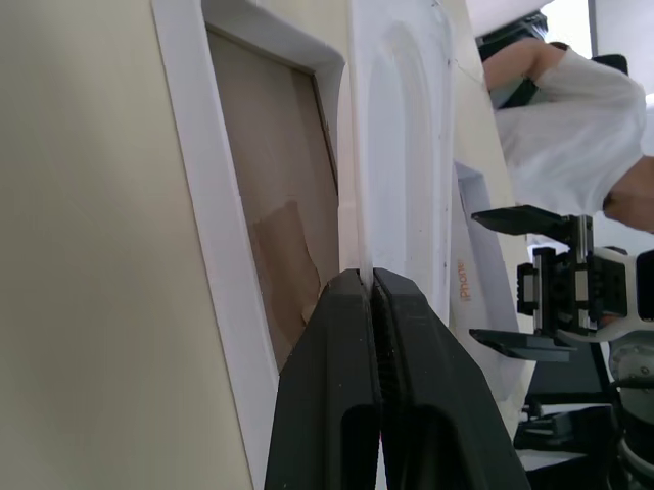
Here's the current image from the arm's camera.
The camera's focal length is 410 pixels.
**Work out whether point x=469, y=288 or point x=119, y=16 is the more distant one. Reply in plain English.**
Between point x=119, y=16 and point x=469, y=288, the one that lies farther from the camera is point x=469, y=288.

**Range to point x=531, y=144? I need it in cm. Roughly is fine. Reply in plain English.**
Seen from the camera, point x=531, y=144 lies at a depth of 87 cm.

**Could you estimate how far point x=616, y=159 is from the camera? I need it in cm. Roughly is fine. Reply in plain English.**
By my estimate, point x=616, y=159 is 86 cm from the camera.

